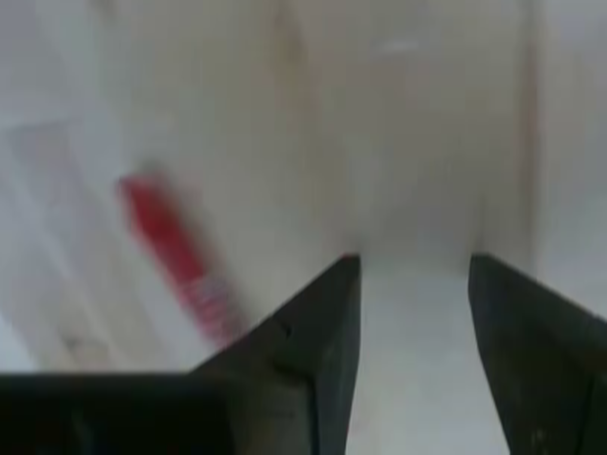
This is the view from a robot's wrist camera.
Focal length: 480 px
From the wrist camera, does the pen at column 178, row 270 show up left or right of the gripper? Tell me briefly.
Left, as far as I can tell.

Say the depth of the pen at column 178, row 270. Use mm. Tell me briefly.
I'd estimate 115 mm.

